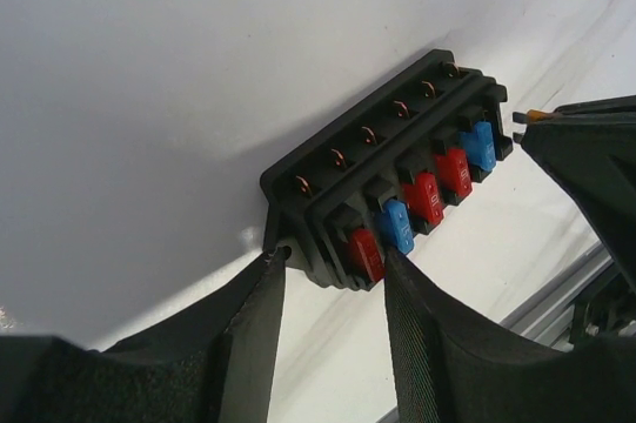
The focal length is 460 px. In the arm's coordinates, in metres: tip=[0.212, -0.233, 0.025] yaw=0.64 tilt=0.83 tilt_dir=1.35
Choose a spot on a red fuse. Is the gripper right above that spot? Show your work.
Red fuse: at (421, 195)
Spot straight below the gripper: (314, 253)
Error right in the image ~ 0.029 m
Error up in the image ~ 0.019 m
Image right, in the arm's axes = (cos(yaw), sin(yaw)) = (cos(0.64), sin(0.64)) = (0.802, 0.597)
Image up, in the arm's axes = (-sin(yaw), cos(yaw)) = (-0.597, 0.802)
Move = error right * image right + error up * image up = 0.029 * (0.802, 0.597) + 0.019 * (-0.597, 0.802) = (0.012, 0.033) m
New position = tip + move = (0.212, -0.233) + (0.012, 0.033) = (0.224, -0.200) m
Length of the move = sqrt(0.012**2 + 0.033**2) = 0.035 m
Lined up (within 0.02 m)? 0.035 >= 0.02, so no
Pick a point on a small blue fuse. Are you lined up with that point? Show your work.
Small blue fuse: at (393, 220)
Spot straight below the gripper: (314, 253)
Error right in the image ~ 0.014 m
Error up in the image ~ 0.014 m
Image right, in the arm's axes = (cos(yaw), sin(yaw)) = (cos(0.64), sin(0.64)) = (0.802, 0.597)
Image up, in the arm's axes = (-sin(yaw), cos(yaw)) = (-0.597, 0.802)
Move = error right * image right + error up * image up = 0.014 * (0.802, 0.597) + 0.014 * (-0.597, 0.802) = (0.003, 0.020) m
New position = tip + move = (0.212, -0.233) + (0.003, 0.020) = (0.215, -0.213) m
Length of the move = sqrt(0.003**2 + 0.020**2) = 0.02022 m
Lined up (within 0.02 m)? 0.02022 >= 0.02, so no
